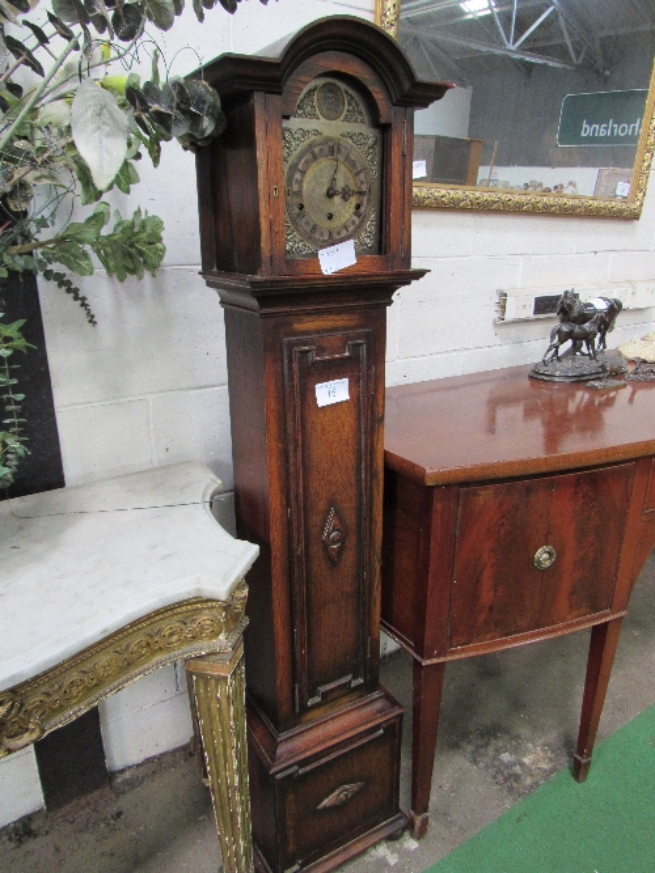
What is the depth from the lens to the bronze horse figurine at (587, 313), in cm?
158.7
